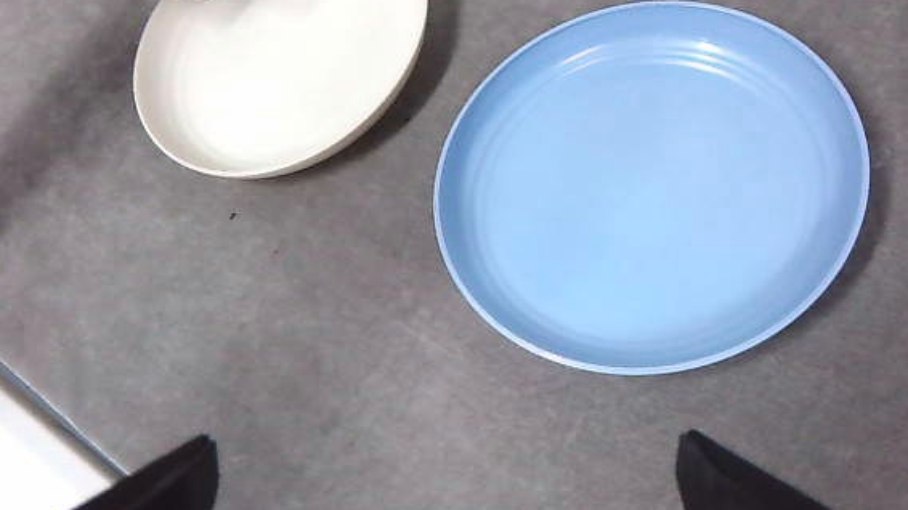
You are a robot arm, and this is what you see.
[request] Robot: what's my move to the white plate at (262, 77) in my own frame, on all axes?
[reply] Travel 12.0cm left, 2.6cm up and 38.4cm forward.
[request] how far sideways is the blue plate at (653, 180) from the tool tip
[reply] It's 10.4cm right.
[request] How far in front of the tool tip does the blue plate at (653, 180) sit along the approach axis, ignoring sideways offset?
[reply] Something like 25.6cm.
